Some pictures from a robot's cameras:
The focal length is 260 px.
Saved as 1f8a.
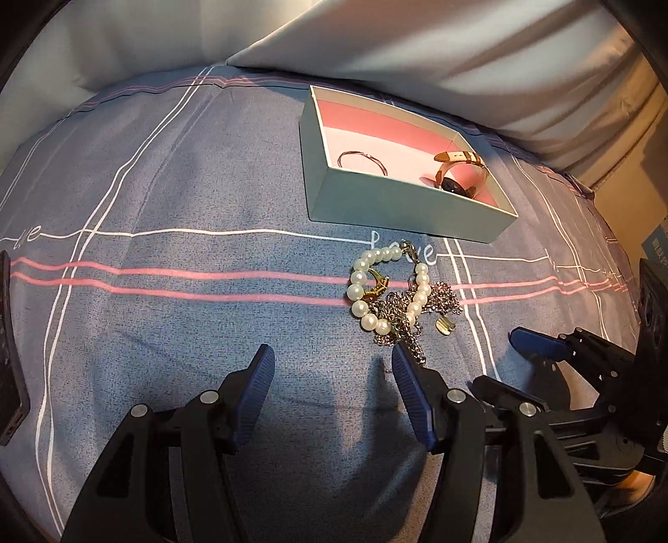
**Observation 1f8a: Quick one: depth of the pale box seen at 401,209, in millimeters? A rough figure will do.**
Roughly 180 mm.

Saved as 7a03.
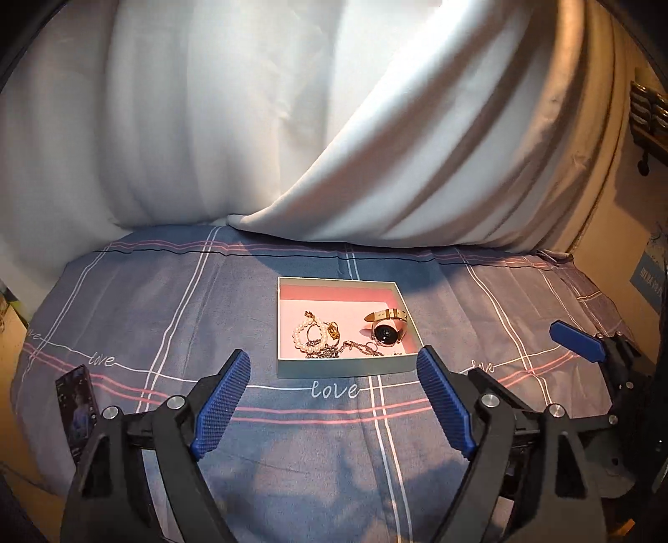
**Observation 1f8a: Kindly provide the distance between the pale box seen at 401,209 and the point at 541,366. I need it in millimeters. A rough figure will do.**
Roughly 195 mm.

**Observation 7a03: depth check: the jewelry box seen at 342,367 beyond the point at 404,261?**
No.

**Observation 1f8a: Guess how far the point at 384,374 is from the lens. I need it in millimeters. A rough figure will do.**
Roughly 135 mm.

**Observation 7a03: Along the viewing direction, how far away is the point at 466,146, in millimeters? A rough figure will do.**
Roughly 363 mm.

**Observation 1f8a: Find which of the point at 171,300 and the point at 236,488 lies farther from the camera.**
The point at 171,300.

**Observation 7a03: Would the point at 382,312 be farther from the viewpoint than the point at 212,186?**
No.

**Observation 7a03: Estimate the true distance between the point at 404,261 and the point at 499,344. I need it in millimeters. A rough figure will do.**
Roughly 275 mm.

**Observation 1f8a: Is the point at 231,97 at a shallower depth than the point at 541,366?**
No.

